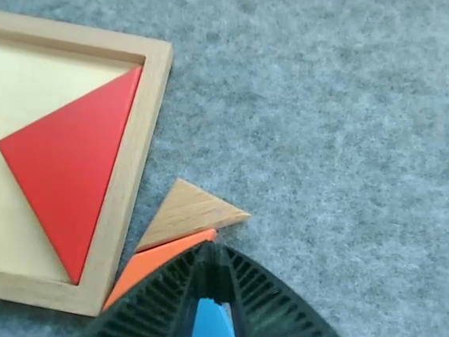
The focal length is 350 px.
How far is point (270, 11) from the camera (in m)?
0.181
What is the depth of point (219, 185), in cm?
15.5
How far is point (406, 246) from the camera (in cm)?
15.2
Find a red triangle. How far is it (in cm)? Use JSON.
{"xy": [59, 158], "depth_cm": 14.6}
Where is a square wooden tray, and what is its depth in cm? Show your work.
Position in the image: (36, 65)
Endpoints: (26, 303), (75, 25)
Apparent size = √((75 − 26)² + (303 − 25)²) = 282 px
Real size ≈ 12.1 cm
Depth = focal length × real size ÷ apparent size = 350 × 12.1 ÷ 282 = 15.0 cm
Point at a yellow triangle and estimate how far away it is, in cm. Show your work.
Position in the image: (189, 211)
Endpoints: (177, 179), (193, 233)
Apparent size = √((193 − 177)² + (233 − 179)²) = 56 px
Real size ≈ 2.3 cm
Depth = focal length × real size ÷ apparent size = 350 × 2.3 ÷ 56 = 14.4 cm
